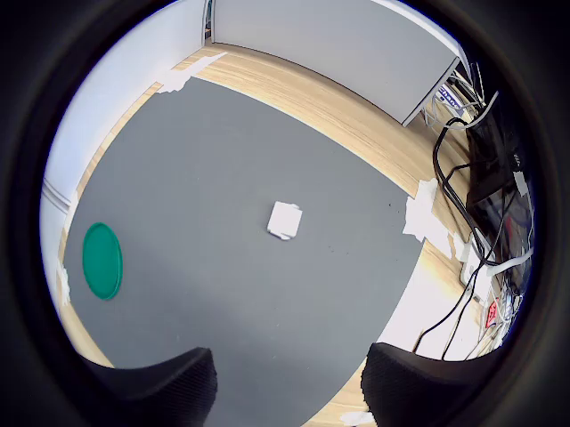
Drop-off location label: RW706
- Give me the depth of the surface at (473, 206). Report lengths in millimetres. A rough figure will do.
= 244
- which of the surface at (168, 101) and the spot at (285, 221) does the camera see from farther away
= surface at (168, 101)
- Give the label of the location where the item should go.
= RW706
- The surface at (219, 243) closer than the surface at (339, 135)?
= yes
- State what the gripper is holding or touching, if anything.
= The gripper isn't holding anything.
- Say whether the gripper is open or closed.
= The gripper is open, with a clear gap between its fingers.
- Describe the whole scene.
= A grey mat is taped with white tape onto a light wooden surface, with a small white block near its middle and a flat green round object to the left. White panels stand along the back and left, and a tangle of black and white cables lies on the right. Two dark gripper fingers show at the bottom of the round fisheye view.
